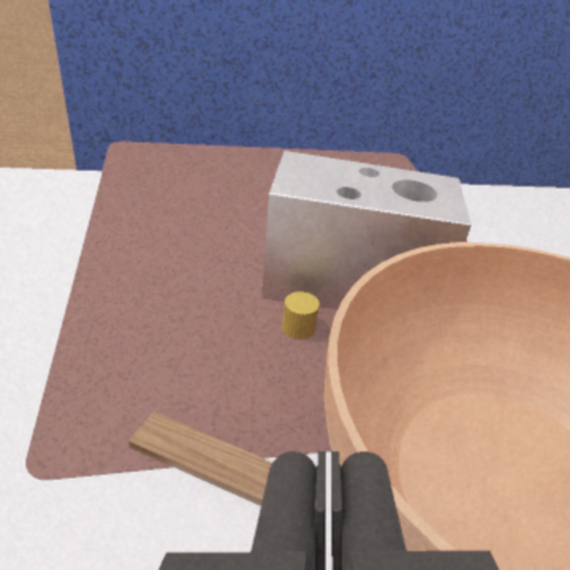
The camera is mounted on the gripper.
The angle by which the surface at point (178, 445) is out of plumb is 90 degrees.
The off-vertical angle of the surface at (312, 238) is 0 degrees.
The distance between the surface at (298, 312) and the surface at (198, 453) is 3.7 inches.
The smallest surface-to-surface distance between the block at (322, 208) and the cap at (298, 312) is 0.5 inches.
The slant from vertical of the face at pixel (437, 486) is 90 degrees.
